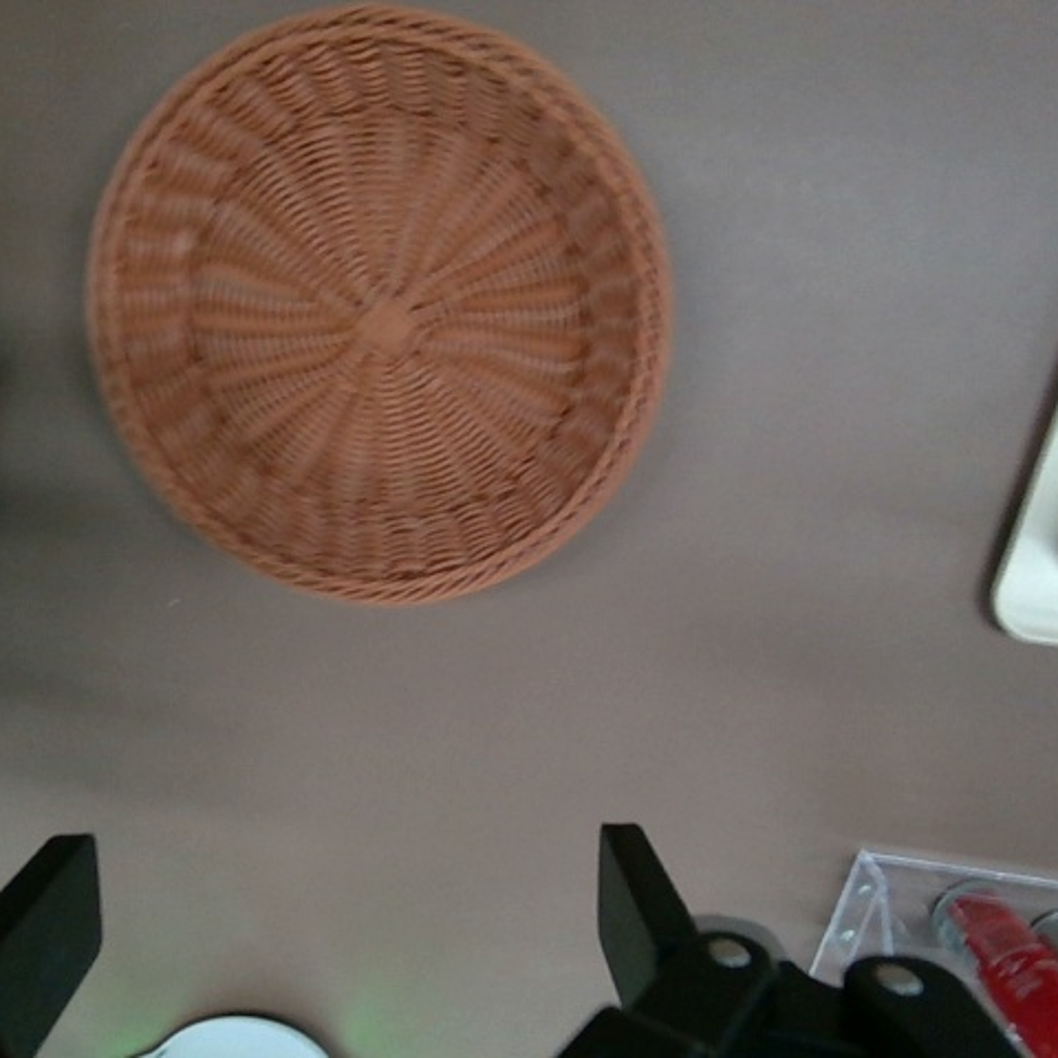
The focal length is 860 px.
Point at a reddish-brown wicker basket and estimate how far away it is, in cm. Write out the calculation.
Position in the image: (378, 276)
Opposite edges: (91, 251), (666, 355)
Span in the image = sqrt((666 - 91)^2 + (355 - 251)^2) = 584 px
True span: about 29.0 cm
Depth = focal length * true span / span in the image = 860 * 29.0 / 584 = 42.7 cm
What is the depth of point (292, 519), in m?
0.495
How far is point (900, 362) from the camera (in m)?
0.499
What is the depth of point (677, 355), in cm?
49.4
